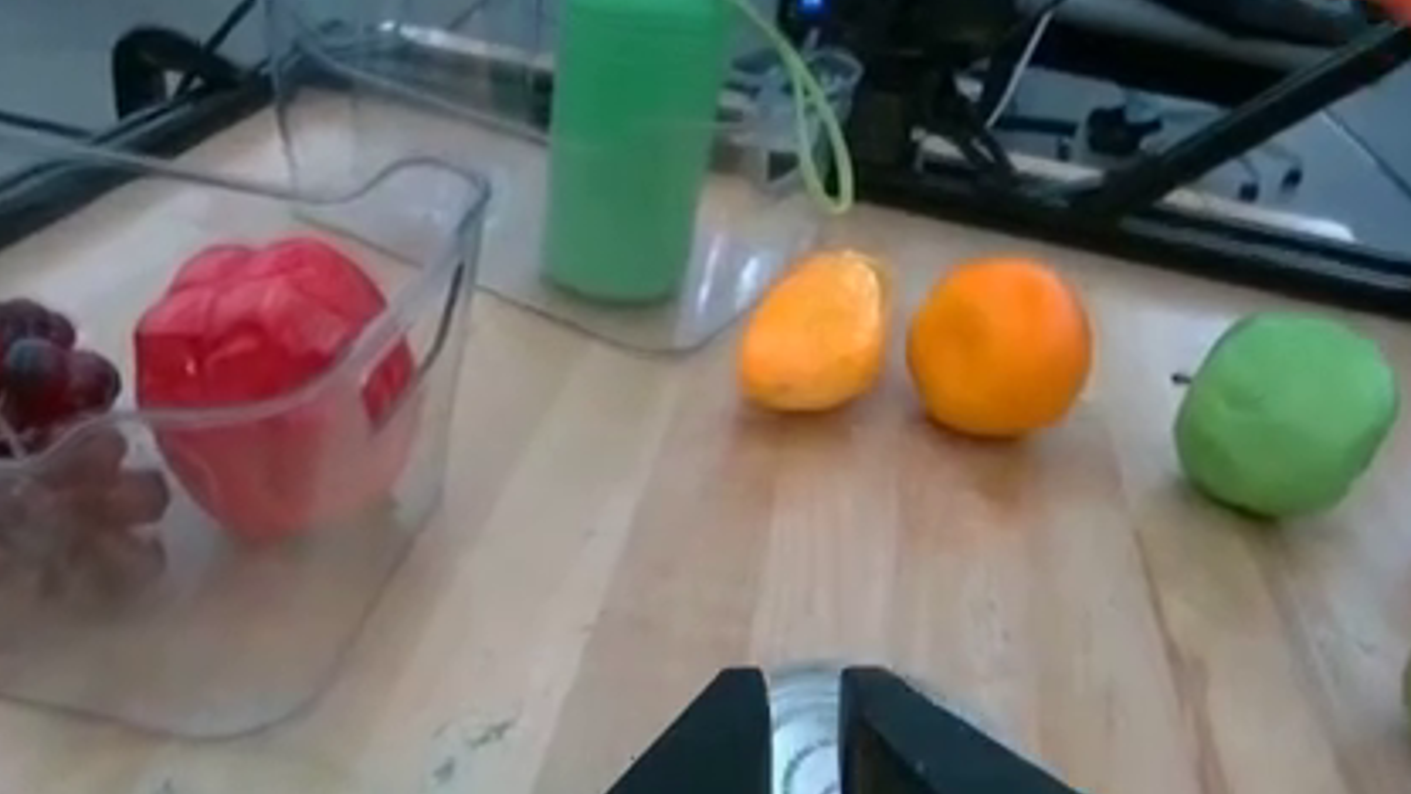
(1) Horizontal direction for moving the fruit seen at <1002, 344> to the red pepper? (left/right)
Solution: left
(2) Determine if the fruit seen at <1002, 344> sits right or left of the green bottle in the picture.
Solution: right
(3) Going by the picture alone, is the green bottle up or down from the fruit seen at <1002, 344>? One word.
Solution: up
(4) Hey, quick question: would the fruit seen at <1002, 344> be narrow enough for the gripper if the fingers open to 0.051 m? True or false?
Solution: false
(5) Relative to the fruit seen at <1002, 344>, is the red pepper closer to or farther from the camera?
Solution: closer
